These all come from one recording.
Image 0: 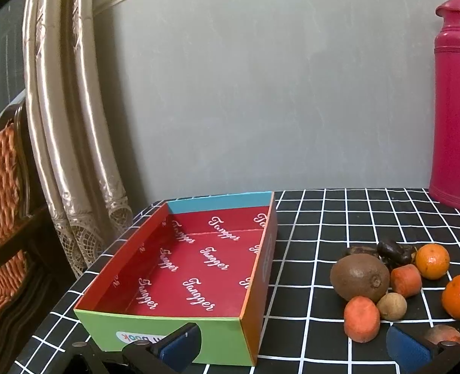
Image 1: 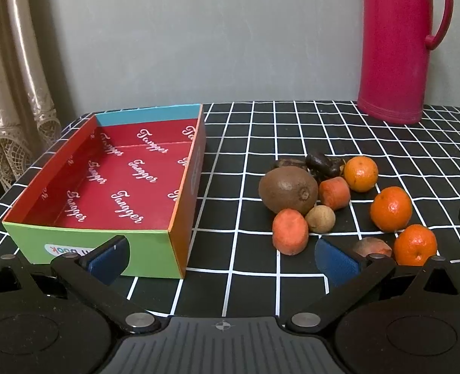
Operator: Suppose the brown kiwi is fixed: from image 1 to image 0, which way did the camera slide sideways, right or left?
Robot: left
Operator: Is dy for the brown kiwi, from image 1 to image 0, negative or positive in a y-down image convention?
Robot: positive
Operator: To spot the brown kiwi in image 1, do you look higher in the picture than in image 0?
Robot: yes
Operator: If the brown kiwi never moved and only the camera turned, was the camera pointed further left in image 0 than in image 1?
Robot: yes
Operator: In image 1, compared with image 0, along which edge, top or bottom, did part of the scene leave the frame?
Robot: top
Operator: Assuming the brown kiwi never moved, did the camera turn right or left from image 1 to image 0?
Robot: left
